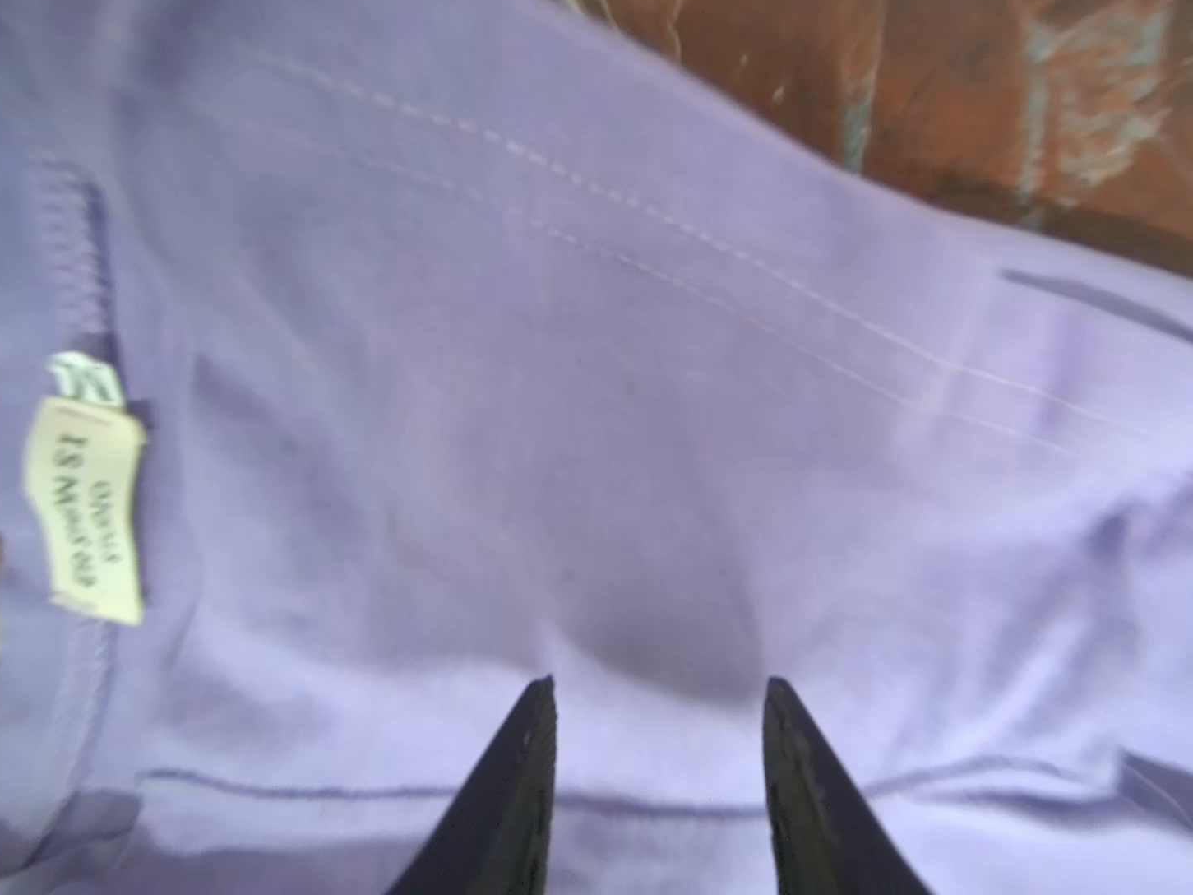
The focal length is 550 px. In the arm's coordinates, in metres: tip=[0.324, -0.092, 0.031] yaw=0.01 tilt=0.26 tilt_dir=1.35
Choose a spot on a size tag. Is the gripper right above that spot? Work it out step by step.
Size tag: pixel (90, 506)
Going straight down, the gripper lands at: (647, 654)
Offset right in the picture: about -0.099 m
Offset up in the picture: about 0.032 m
Picture right, in the arm's axes = (cos(yaw), sin(yaw)) = (cos(0.01), sin(0.01)) = (1.000, 0.010)
Picture up, in the arm's axes = (-sin(yaw), cos(yaw)) = (-0.010, 1.000)
Move = offset right * picture right + offset up * picture up = -0.099 * (1.000, 0.010) + 0.032 * (-0.010, 1.000) = (-0.099, 0.031) m
Goal = tip + move = (0.324, -0.092) + (-0.099, 0.031) = (0.225, -0.061) m
Length of the move = sqrt((-0.099)^2 + 0.031^2) = 0.104 m
Lined up (within 0.02 m)? 0.104 >= 0.02, so no
